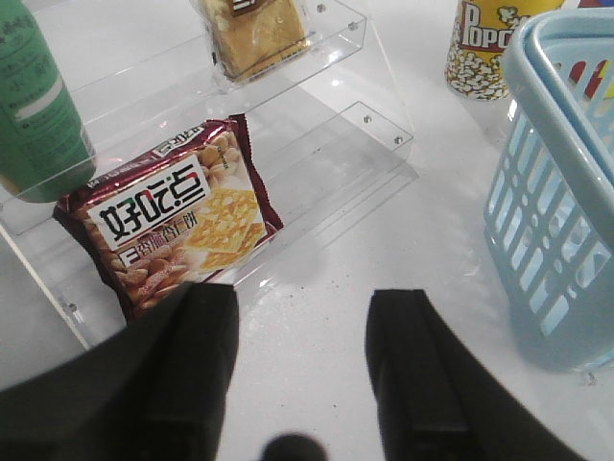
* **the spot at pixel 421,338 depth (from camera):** 0.094 m
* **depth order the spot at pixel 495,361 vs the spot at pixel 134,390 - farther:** the spot at pixel 495,361
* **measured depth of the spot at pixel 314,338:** 0.376 m
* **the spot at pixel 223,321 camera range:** 0.100 m
